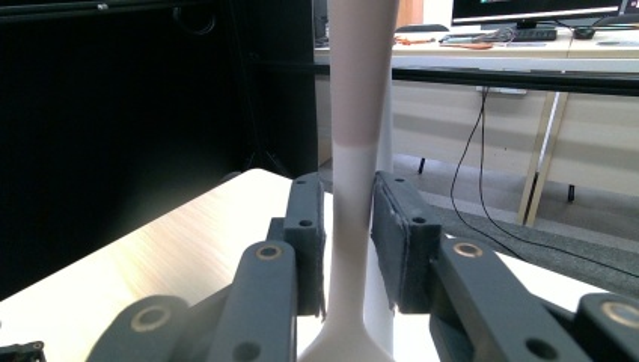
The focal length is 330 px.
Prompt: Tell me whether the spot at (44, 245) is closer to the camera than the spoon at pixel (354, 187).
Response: Nope.

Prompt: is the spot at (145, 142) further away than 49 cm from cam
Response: Yep.

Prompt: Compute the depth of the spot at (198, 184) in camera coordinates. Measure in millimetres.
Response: 1469 mm.

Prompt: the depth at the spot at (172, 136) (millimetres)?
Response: 1310 mm.

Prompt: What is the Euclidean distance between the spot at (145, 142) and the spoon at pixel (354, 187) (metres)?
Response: 1.327 m.

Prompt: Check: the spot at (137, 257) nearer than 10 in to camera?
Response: Nope.

